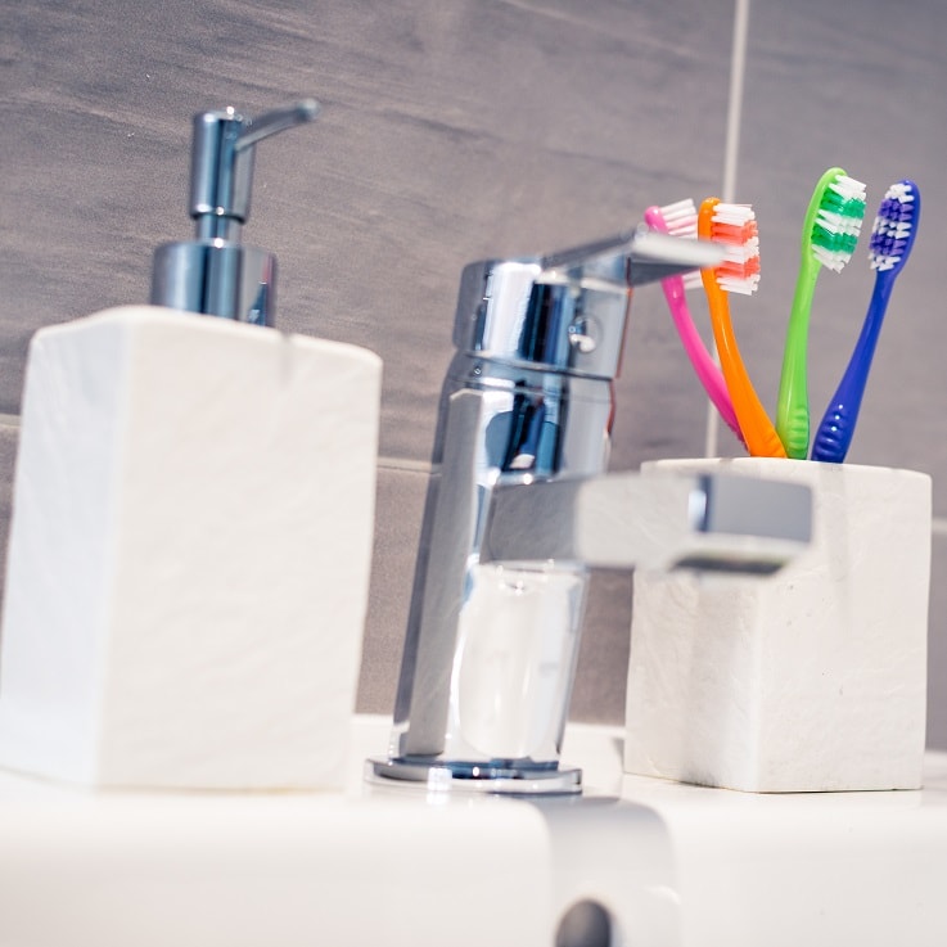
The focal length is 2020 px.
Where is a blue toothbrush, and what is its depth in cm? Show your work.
Position in the image: (887, 270)
Endpoints: (828, 460), (910, 183)
Size in the image = √((910 − 828)² + (460 − 183)²) = 289 px
Real size ≈ 9.0 cm
Depth = focal length × real size ÷ size in the image = 2020 × 9.0 ÷ 289 = 62.9 cm
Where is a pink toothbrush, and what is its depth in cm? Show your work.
Position in the image: (681, 314)
Endpoints: (666, 206), (743, 442)
Size in the image = √((743 − 666)² + (442 − 206)²) = 248 px
Real size ≈ 7.9 cm
Depth = focal length × real size ÷ size in the image = 2020 × 7.9 ÷ 248 = 64.3 cm
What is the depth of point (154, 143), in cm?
63.8
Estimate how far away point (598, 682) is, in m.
0.709
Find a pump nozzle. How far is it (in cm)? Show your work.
Position in the image: (222, 220)
Endpoints: (204, 312), (246, 117)
Size in the image = √((246 − 204)² + (312 − 117)²) = 199 px
Real size ≈ 5.2 cm
Depth = focal length × real size ÷ size in the image = 2020 × 5.2 ÷ 199 = 52.8 cm
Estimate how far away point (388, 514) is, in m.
0.671
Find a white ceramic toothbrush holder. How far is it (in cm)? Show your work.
Position in the image: (792, 648)
Endpoints: (679, 779), (930, 483)
Size in the image = √((930 − 679)² + (779 − 483)²) = 388 px
Real size ≈ 11.8 cm
Depth = focal length × real size ÷ size in the image = 2020 × 11.8 ÷ 388 = 61.4 cm
